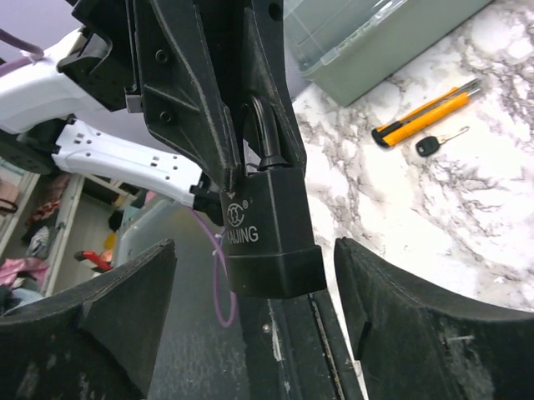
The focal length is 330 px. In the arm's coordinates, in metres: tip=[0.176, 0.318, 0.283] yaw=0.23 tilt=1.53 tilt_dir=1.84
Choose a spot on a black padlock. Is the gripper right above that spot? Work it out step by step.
Black padlock: pixel (269, 237)
Where the gripper would land: (256, 245)
Error right in the image ≈ 0.023 m
Error up in the image ≈ -0.014 m, after correcting for the viewing angle (in raw pixels, the point is above the landing spot)
Image right, in the arm's axes = (cos(yaw), sin(yaw)) = (cos(0.23), sin(0.23)) = (0.974, 0.228)
Image up, in the arm's axes = (-sin(yaw), cos(yaw)) = (-0.228, 0.974)
Move = error right · image right + error up · image up = 0.023 · (0.974, 0.228) + (-0.014) · (-0.228, 0.974) = (0.026, -0.008) m
New position = tip + move = (0.176, 0.318) + (0.026, -0.008) = (0.202, 0.310) m
Length of the move = √(0.026² + (-0.008)²) = 0.027 m
Lined up (within 0.02 m)? 0.027 ≥ 0.02, so no
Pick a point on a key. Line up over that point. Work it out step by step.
Key: pixel (434, 144)
Where the gripper would land: (256, 245)
Error right in the image ≈ 0.070 m
Error up in the image ≈ 0.231 m
Image right, in the arm's axes = (cos(yaw), sin(yaw)) = (cos(0.23), sin(0.23)) = (0.974, 0.228)
Image up, in the arm's axes = (-sin(yaw), cos(yaw)) = (-0.228, 0.974)
Move = error right · image right + error up · image up = 0.070 · (0.974, 0.228) + 0.231 · (-0.228, 0.974) = (0.016, 0.241) m
New position = tip + move = (0.176, 0.318) + (0.016, 0.241) = (0.192, 0.559) m
Length of the move = √(0.016² + 0.241²) = 0.242 m
Already lined up (within 0.02 m)? 0.242 ≥ 0.02, so no
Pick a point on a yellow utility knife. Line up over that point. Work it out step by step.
Yellow utility knife: pixel (427, 112)
Where the gripper would land: (256, 245)
Error right in the image ≈ 0.079 m
Error up in the image ≈ 0.276 m
Image right, in the arm's axes = (cos(yaw), sin(yaw)) = (cos(0.23), sin(0.23)) = (0.974, 0.228)
Image up, in the arm's axes = (-sin(yaw), cos(yaw)) = (-0.228, 0.974)
Move = error right · image right + error up · image up = 0.079 · (0.974, 0.228) + 0.276 · (-0.228, 0.974) = (0.014, 0.287) m
New position = tip + move = (0.176, 0.318) + (0.014, 0.287) = (0.190, 0.605) m
Length of the move = √(0.014² + 0.287²) = 0.287 m
Already lined up (within 0.02 m)? 0.287 ≥ 0.02, so no
